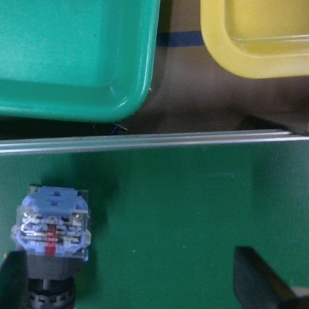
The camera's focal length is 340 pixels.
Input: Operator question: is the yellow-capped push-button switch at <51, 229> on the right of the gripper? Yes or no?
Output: no
